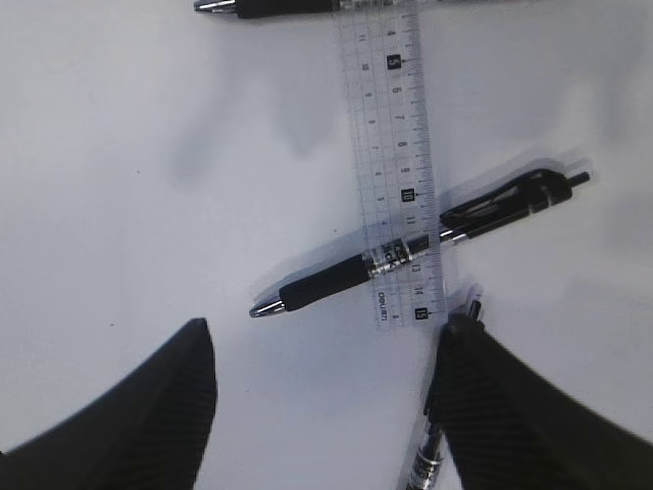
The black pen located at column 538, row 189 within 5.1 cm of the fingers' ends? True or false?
false

